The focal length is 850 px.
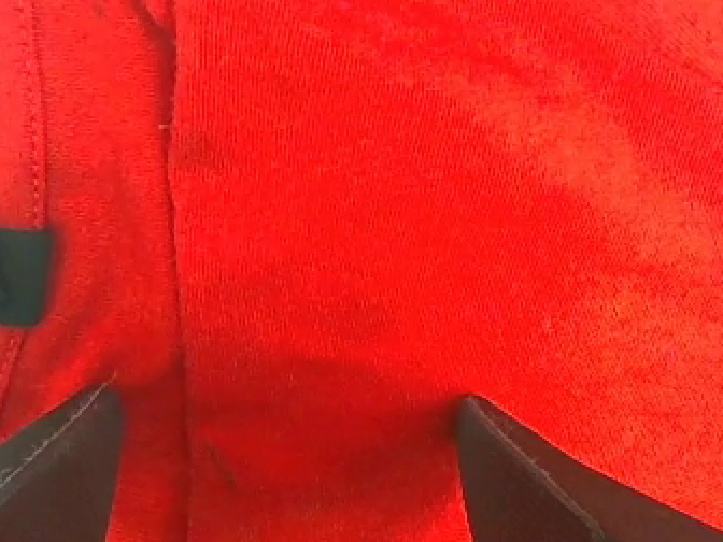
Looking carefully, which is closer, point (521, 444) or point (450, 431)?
point (521, 444)

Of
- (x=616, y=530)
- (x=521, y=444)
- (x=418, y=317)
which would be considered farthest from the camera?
(x=418, y=317)

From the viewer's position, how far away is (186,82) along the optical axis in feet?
0.40

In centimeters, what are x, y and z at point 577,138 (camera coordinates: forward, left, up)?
(13.5, -3.3, 2.0)

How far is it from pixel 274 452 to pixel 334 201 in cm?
4.6

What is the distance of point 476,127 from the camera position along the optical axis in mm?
132

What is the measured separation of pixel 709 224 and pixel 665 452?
0.04 m

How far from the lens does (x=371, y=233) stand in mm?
134

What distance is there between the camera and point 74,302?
0.438 feet

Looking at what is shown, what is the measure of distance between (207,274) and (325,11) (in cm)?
4.3

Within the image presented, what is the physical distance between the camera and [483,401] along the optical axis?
0.14 m

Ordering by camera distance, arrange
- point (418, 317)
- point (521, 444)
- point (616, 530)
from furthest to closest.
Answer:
point (418, 317), point (521, 444), point (616, 530)

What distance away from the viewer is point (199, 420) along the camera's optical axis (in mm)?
142

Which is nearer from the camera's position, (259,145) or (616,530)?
(616,530)

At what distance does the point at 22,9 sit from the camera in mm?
119

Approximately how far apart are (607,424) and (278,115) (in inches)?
3.10

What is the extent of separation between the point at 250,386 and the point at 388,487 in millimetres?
33

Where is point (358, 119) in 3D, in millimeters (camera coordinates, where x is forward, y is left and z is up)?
(129, 1, 23)

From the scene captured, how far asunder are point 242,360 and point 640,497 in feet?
0.22

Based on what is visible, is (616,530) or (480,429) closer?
(616,530)

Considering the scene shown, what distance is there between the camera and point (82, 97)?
12.4 cm

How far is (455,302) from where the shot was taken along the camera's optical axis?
0.459 ft

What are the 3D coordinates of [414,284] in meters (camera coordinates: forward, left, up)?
(0.138, -0.008, -0.002)
